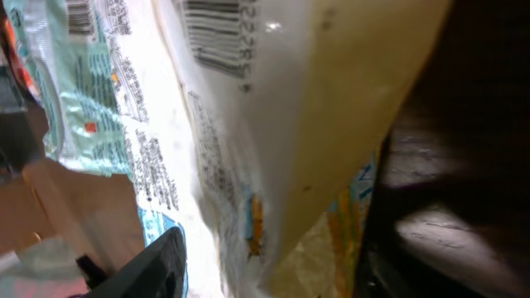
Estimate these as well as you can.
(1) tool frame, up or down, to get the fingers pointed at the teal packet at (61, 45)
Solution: Up.
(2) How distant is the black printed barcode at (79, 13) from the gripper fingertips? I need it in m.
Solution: About 0.134 m.
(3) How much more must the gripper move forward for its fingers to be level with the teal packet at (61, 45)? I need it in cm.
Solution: About 6.7 cm.
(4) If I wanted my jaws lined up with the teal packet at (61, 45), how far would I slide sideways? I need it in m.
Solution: Left: 0.099 m.
